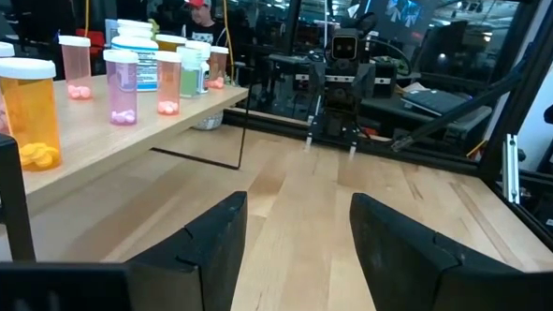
**Question:** From where this photo was taken, how far away is the surface at <54, 190> in cm? Answer in a sentence.
**Answer:** The camera is 18 centimeters from the surface at <54, 190>.

**Question:** From where this photo was taken, how far away is the surface at <533, 161> in cm? Answer in a sentence.
**Answer:** The camera is 336 centimeters from the surface at <533, 161>.

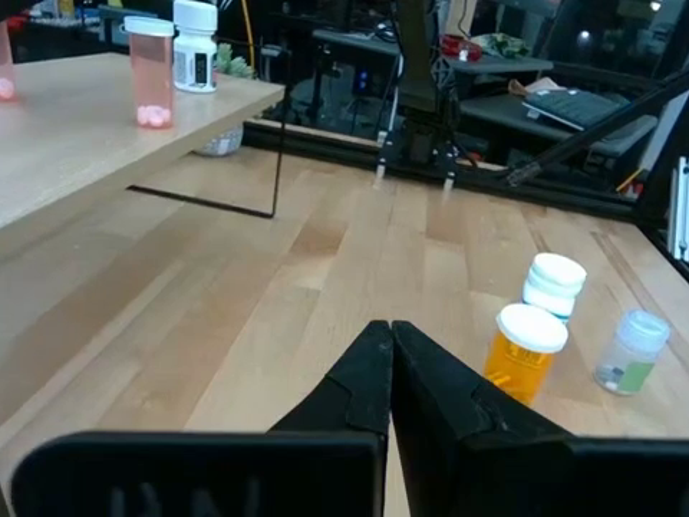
**Question:** From where this photo was taken, how far away is the surface at <129, 388> in cm? Answer in a sentence.
**Answer:** The camera is 32 centimeters from the surface at <129, 388>.

**Question:** From where this photo was taken, how far away is the surface at <224, 161> in cm? Answer in a sentence.
**Answer:** The camera is 72 centimeters from the surface at <224, 161>.

